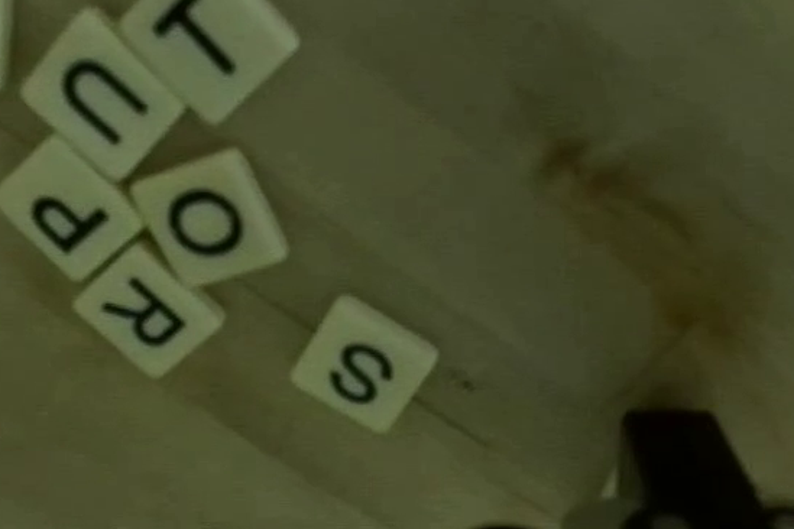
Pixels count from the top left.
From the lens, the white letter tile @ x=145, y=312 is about 17.3 centimeters away.
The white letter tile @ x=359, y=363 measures 1.9 centimeters across.
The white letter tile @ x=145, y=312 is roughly 1.9 centimeters across.
